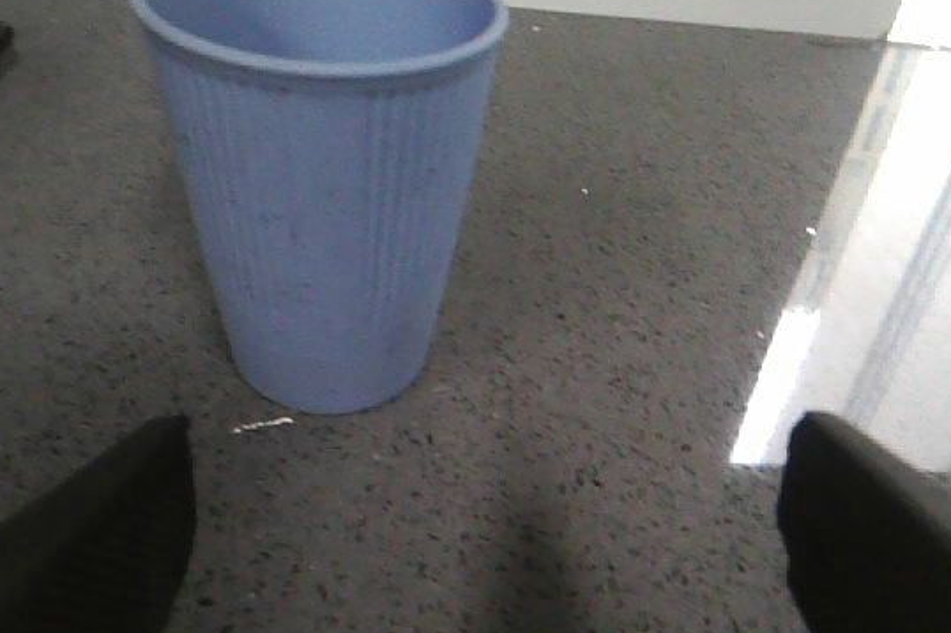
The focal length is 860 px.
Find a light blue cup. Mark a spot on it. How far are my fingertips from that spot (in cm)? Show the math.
Where the fingertips would meet: pixel (506, 476), depth ≈ 11.7 cm
Light blue cup: pixel (340, 39), depth ≈ 23.6 cm
Ahead = object depth − fingertip depth = 23.6 − 11.7 = 11.9 cm
Right of the fingertips ≈ -4.5 cm
Down from the fingertips ≈ -8.7 cm
Straight-line distance = √(ahead² + right² + down²) = √(11.9² + (-4.5)² + (-8.7)²) = 15.4 cm
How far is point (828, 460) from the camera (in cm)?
10.2
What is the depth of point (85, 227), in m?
0.289
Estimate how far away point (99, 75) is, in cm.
37.7
